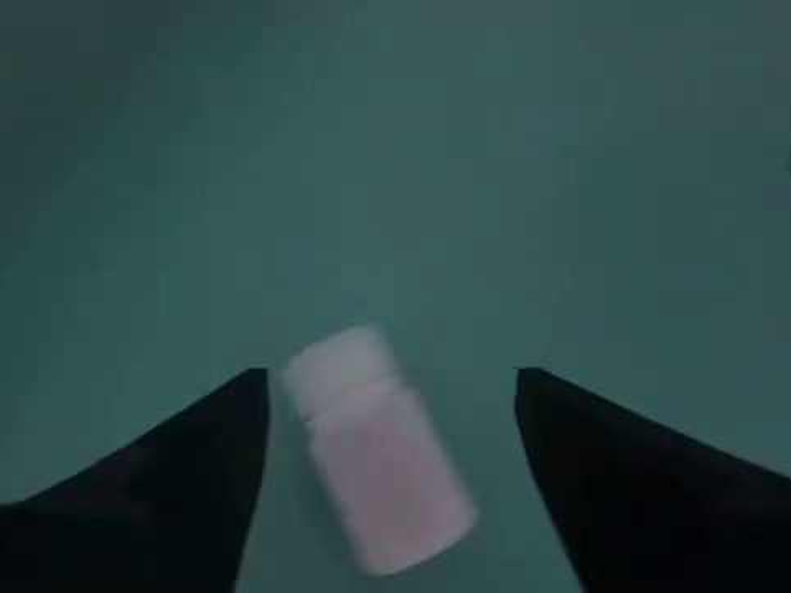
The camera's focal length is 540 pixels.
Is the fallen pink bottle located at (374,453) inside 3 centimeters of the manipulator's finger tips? No.
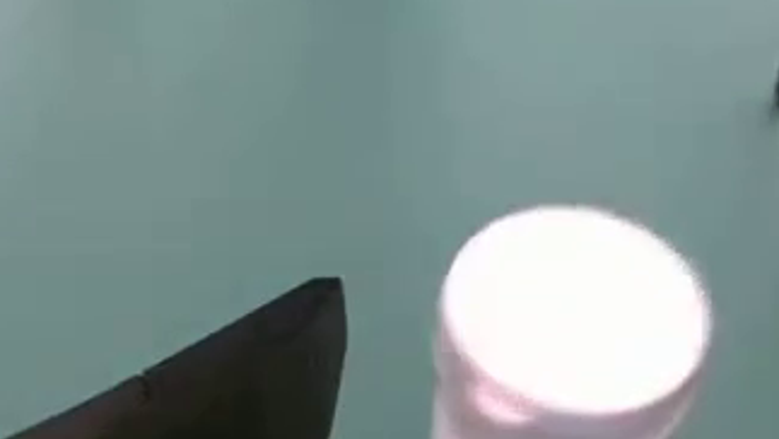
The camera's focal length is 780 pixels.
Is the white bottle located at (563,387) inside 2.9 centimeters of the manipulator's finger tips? Yes.
